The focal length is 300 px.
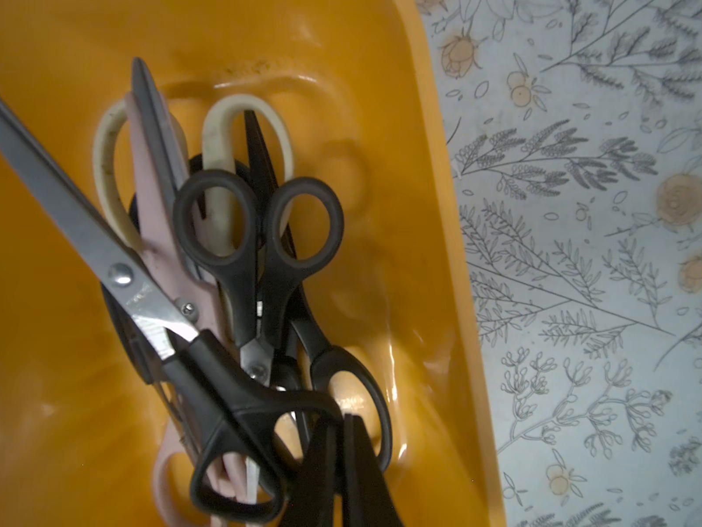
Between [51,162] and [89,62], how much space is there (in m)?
0.059

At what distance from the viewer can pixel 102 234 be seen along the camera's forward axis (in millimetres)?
83

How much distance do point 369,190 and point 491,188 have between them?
66 millimetres

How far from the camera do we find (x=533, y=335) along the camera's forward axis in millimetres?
167

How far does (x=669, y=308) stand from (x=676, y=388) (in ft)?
0.142

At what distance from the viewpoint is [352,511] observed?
2.34 inches

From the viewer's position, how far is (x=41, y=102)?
0.359 feet

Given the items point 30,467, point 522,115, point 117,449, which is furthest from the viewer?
point 522,115

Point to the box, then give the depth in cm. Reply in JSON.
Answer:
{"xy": [445, 273], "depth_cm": 9.6}

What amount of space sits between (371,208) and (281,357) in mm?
81

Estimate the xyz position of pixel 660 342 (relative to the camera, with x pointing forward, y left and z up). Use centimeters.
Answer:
(17.3, -17.3, -4.1)

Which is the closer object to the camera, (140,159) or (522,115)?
(140,159)

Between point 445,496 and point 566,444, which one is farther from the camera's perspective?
point 566,444

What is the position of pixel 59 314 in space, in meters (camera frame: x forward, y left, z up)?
(0.117, 0.121, -0.020)

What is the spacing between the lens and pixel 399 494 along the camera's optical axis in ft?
0.513

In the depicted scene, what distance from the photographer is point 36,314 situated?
108 mm

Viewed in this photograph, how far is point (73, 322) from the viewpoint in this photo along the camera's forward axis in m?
0.122

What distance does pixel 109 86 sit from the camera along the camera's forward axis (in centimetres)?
12.4
